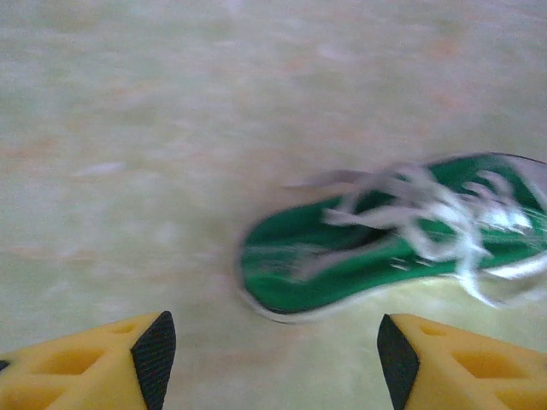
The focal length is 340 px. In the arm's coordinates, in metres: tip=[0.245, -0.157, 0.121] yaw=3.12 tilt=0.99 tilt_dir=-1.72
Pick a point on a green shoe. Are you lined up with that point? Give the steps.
Green shoe: at (464, 217)
Spot straight below the gripper: (239, 340)
Gap right in the picture ~ 0.110 m
Gap up in the picture ~ 0.059 m
Picture right, in the arm's axes = (cos(yaw), sin(yaw)) = (cos(3.12), sin(3.12)) = (-1.000, 0.022)
Picture up, in the arm's axes = (-sin(yaw), cos(yaw)) = (-0.022, -1.000)
Move = gap right * picture right + gap up * picture up = 0.110 * (-1.000, 0.022) + 0.059 * (-0.022, -1.000) = (-0.111, -0.057) m
Target = tip + move = (0.245, -0.157) + (-0.111, -0.057) = (0.134, -0.214) m
Distance to move = sqrt((-0.111)**2 + (-0.057)**2) = 0.125 m
Lined up (within 0.02 m)? 0.125 >= 0.02, so no
